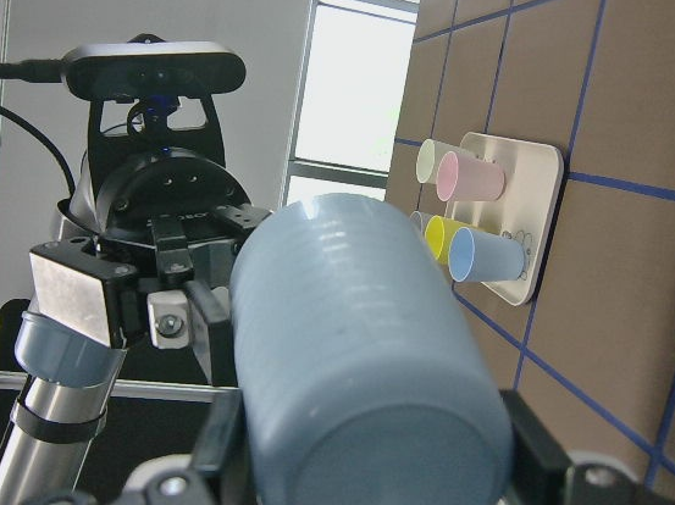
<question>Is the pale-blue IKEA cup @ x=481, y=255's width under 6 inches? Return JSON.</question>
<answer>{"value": true}</answer>
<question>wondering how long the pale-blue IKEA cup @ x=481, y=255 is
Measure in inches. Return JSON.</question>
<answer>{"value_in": 4.0}</answer>
